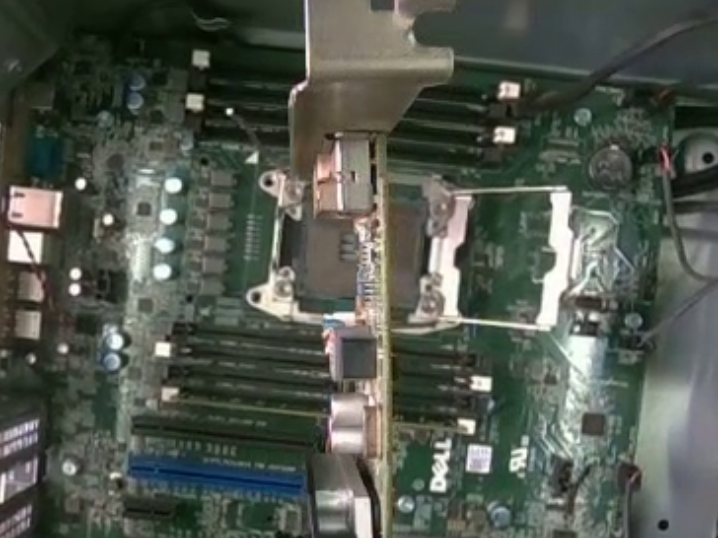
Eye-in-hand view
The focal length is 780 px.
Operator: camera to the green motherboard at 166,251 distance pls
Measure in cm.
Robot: ~36.4 cm
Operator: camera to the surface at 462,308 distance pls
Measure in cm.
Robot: ~37.4 cm
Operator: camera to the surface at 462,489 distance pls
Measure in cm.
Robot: ~37.2 cm
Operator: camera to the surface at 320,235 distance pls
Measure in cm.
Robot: ~37.4 cm
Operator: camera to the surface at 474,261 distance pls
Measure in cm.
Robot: ~37.7 cm
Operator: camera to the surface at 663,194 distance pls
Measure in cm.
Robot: ~38.7 cm
